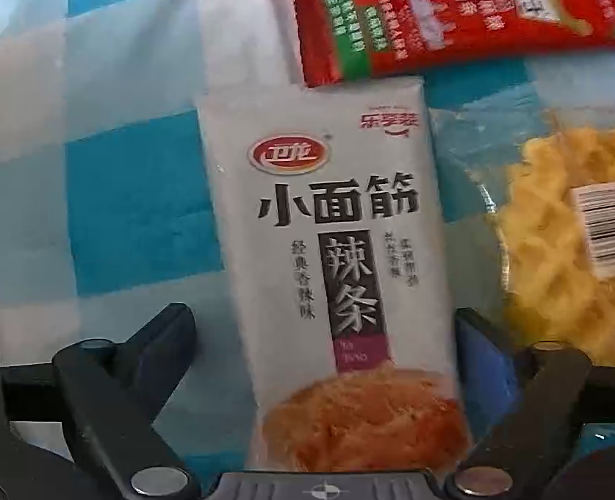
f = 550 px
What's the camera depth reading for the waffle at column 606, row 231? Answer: 133 mm
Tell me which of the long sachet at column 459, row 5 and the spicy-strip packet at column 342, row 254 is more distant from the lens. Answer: the long sachet
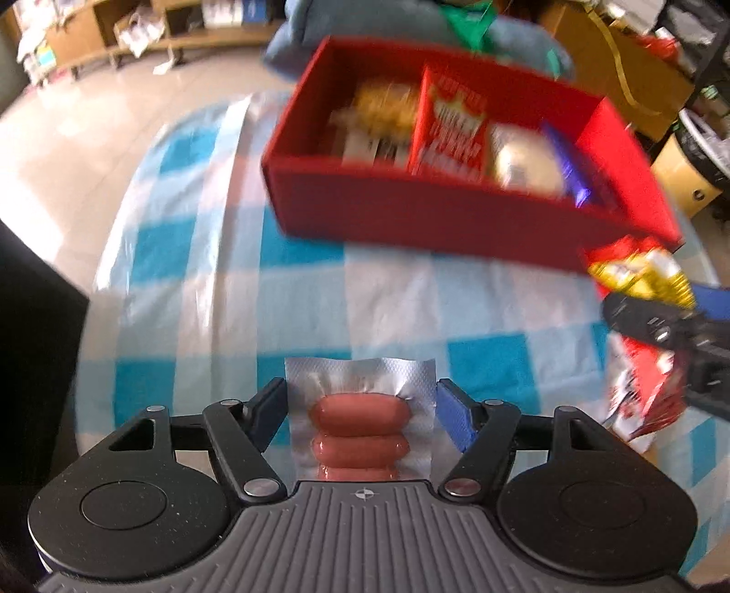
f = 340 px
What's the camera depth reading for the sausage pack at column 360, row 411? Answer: 136 mm
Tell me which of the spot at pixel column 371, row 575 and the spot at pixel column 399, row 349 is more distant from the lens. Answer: the spot at pixel column 399, row 349
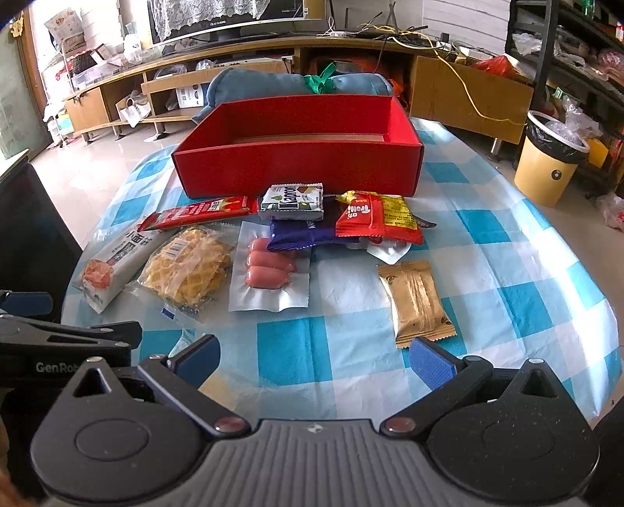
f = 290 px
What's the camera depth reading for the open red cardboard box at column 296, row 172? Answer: 304 mm
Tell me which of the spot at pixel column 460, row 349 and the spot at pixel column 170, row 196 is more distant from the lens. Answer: the spot at pixel column 170, row 196
